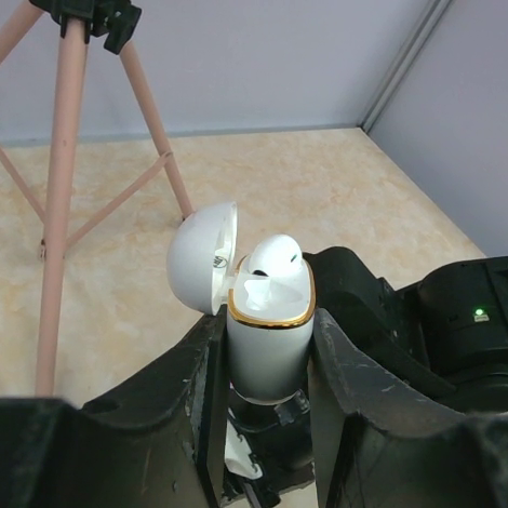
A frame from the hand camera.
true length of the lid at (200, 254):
29 mm.
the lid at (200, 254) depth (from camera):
117 mm.
